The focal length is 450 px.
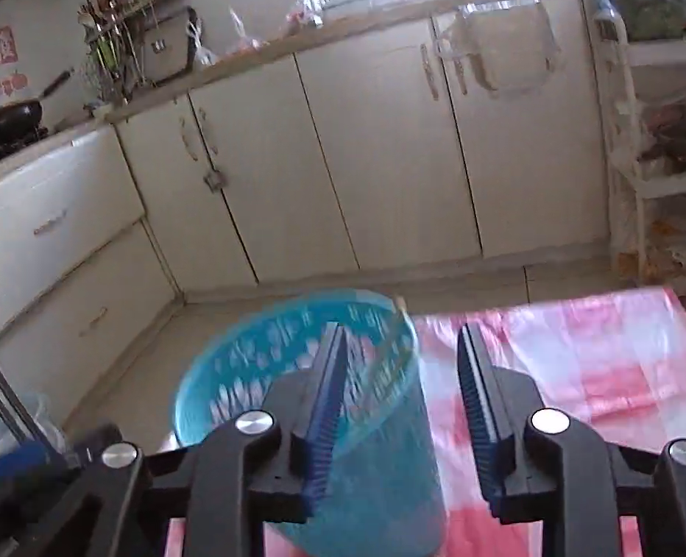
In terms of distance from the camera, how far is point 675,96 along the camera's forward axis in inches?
31.10

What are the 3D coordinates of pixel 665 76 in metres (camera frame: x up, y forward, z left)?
(0.459, 0.781, -0.745)

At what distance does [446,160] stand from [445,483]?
93.7 cm

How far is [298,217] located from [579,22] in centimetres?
93.4

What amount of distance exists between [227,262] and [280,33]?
826 millimetres

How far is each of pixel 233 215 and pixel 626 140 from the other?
111.8 centimetres

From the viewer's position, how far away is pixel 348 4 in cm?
143.4

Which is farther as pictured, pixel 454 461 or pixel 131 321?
pixel 131 321

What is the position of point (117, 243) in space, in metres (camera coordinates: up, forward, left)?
(0.097, 1.374, 0.755)

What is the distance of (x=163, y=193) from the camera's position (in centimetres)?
141.3

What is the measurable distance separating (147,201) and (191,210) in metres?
0.189

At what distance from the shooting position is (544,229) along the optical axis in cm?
112.3

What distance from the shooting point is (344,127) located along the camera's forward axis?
1.137 m

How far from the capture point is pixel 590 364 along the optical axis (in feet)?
1.121

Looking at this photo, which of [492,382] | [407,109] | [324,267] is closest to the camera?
[492,382]

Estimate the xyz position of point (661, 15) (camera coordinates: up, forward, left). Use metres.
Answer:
(0.466, 0.560, -0.564)

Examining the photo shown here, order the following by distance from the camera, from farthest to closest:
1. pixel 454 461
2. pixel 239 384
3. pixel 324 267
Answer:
pixel 324 267, pixel 454 461, pixel 239 384

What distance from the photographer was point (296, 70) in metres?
1.087

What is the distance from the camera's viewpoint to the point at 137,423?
3.777 feet

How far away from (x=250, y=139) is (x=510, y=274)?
83.4 centimetres

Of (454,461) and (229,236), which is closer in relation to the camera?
(454,461)

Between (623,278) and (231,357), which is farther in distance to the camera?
(623,278)

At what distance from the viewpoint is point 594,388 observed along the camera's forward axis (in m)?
0.320
